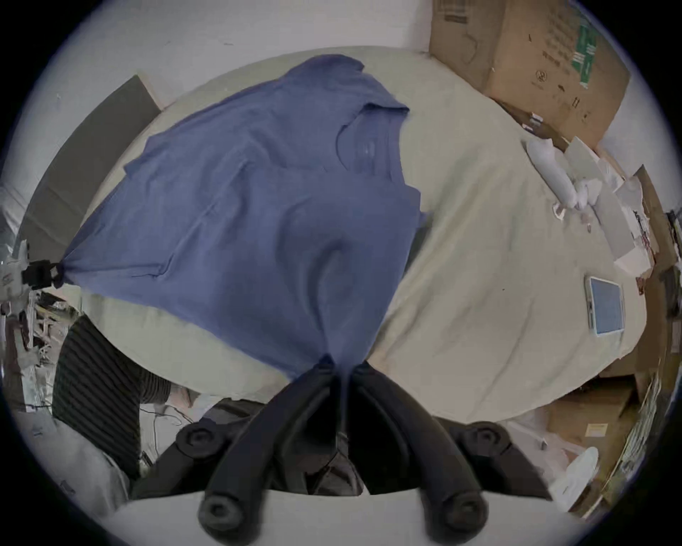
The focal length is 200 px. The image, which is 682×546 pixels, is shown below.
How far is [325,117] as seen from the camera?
7.86 inches

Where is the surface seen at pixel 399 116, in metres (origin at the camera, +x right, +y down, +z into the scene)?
(0.077, -0.205, 0.204)

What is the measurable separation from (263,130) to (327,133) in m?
0.08

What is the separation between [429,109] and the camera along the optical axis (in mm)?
209

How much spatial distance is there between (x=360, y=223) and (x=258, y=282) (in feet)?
0.34

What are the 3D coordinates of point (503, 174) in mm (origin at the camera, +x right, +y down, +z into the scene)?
(203, -123, 178)

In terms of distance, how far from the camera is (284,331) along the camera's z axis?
0.16m

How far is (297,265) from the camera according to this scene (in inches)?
6.60

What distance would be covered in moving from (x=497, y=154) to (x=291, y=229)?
277 millimetres

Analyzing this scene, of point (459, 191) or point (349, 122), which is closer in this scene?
point (459, 191)

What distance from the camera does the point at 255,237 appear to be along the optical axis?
17.6 centimetres

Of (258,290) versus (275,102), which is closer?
(258,290)

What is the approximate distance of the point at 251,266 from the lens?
0.17 m

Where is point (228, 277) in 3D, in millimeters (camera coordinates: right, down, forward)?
(-105, 4, 170)

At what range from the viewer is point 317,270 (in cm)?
16.5

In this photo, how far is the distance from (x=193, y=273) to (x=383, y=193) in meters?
0.20

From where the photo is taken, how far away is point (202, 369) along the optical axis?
16.6cm

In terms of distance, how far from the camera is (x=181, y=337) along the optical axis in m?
0.17

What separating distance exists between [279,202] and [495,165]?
0.856 feet

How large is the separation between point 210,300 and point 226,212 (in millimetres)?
89
